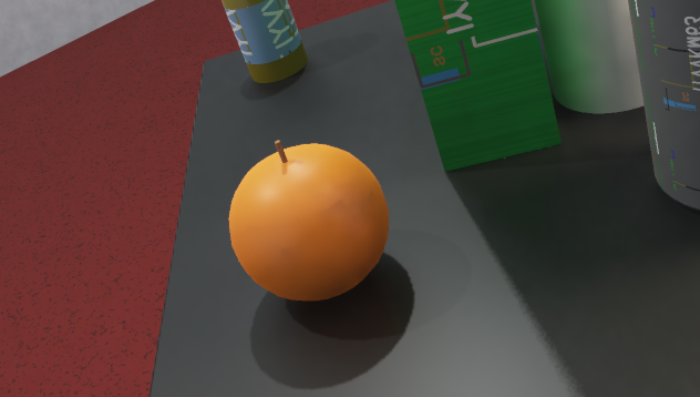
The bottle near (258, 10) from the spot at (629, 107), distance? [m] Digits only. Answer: 0.26
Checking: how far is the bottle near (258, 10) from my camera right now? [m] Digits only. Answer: 0.60
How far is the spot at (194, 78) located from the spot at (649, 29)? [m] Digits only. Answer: 2.27
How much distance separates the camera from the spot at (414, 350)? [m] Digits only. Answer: 0.37
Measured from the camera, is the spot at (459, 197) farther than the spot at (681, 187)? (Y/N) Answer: Y
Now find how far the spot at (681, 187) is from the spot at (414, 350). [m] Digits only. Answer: 0.13
